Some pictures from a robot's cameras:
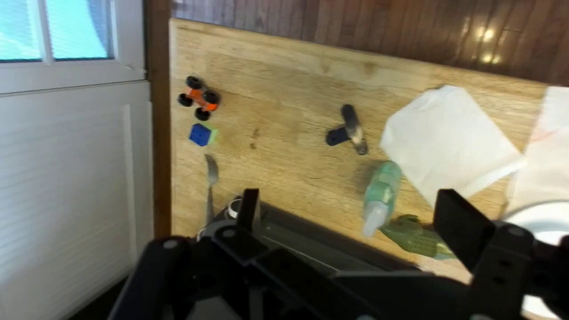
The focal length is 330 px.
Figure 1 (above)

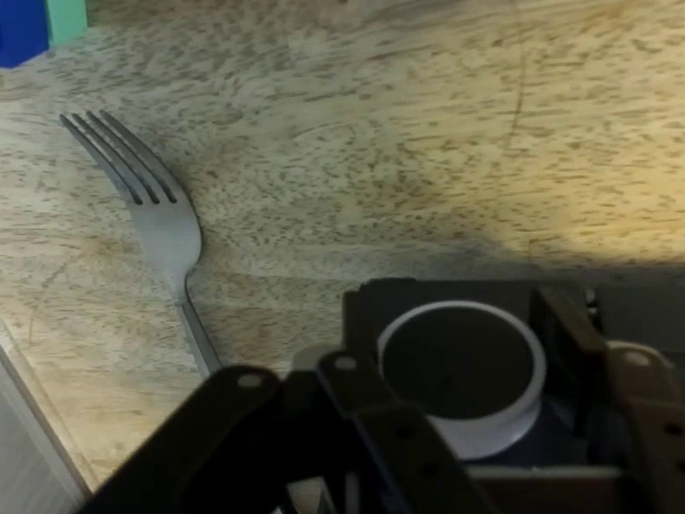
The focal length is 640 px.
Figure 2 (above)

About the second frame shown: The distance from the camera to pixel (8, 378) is 1.7 meters.
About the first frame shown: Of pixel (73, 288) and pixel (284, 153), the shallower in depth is pixel (284, 153).
